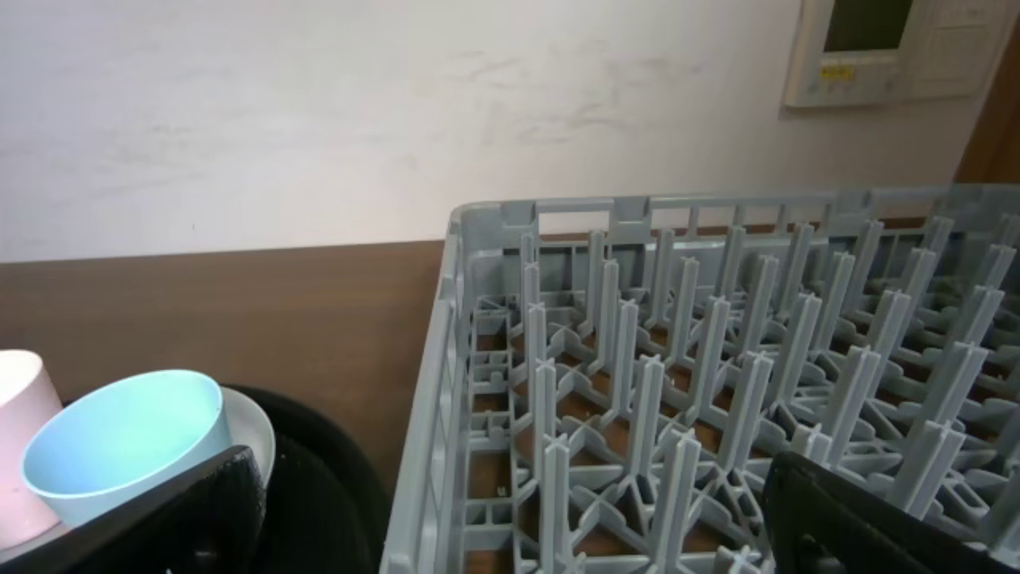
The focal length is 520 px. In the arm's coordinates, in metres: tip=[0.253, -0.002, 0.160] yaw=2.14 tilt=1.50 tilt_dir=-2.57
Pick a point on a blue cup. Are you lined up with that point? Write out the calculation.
Blue cup: at (129, 447)
Where the gripper would land if lowered straight down: below the picture
Offset right in the picture ≈ -0.195 m
Offset up in the picture ≈ 0.120 m
Picture right, in the arm's axes = (cos(yaw), sin(yaw)) = (cos(2.14), sin(2.14)) = (-0.539, 0.842)
Picture up, in the arm's axes = (-sin(yaw), cos(yaw)) = (-0.842, -0.539)
Move = offset right · picture right + offset up · picture up = -0.195 · (-0.539, 0.842) + 0.120 · (-0.842, -0.539) = (0.004, -0.229) m
Goal = tip + move = (0.253, -0.002) + (0.004, -0.229) = (0.257, -0.231) m
Distance to move = √(0.004² + (-0.229)²) = 0.229 m
Lined up (within 0.02 m)? 0.229 ≥ 0.02, so no
